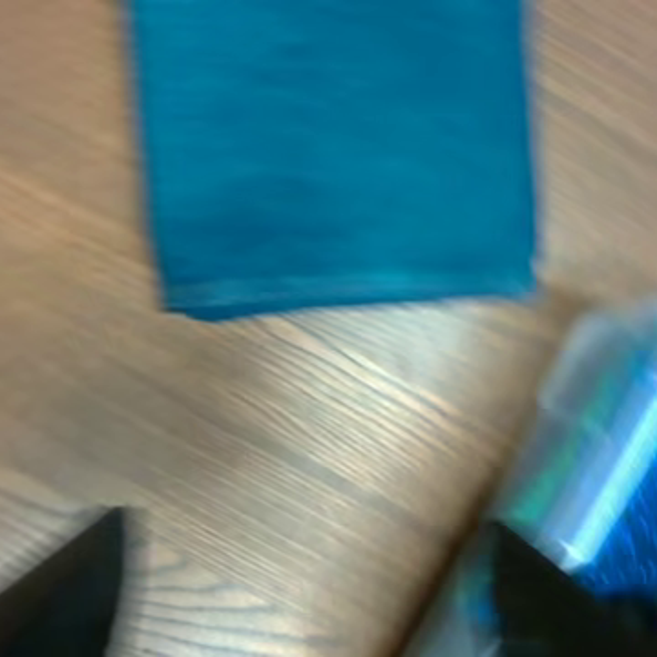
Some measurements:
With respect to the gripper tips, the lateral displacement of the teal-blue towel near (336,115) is 0.7 in to the right.
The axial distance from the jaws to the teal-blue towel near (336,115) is 10.6 in.
